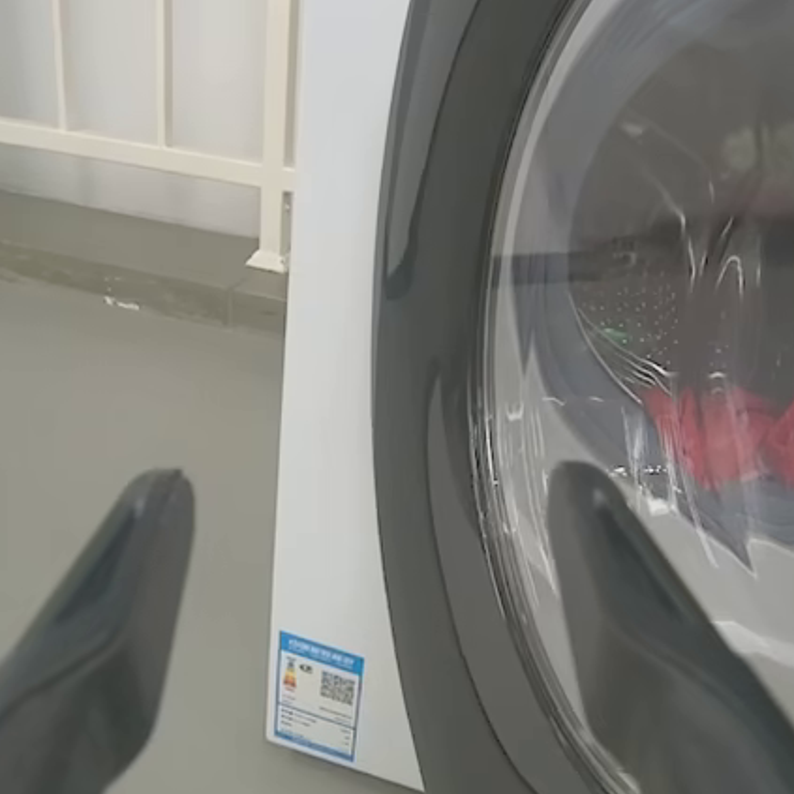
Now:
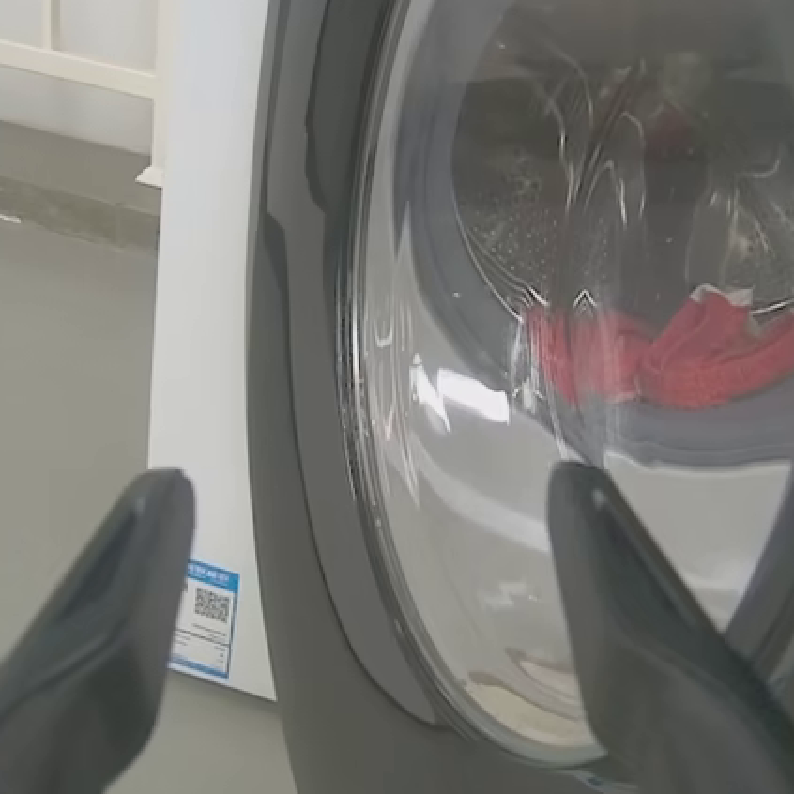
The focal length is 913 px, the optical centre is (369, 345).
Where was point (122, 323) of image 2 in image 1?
[238, 404]
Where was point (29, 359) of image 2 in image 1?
[151, 442]
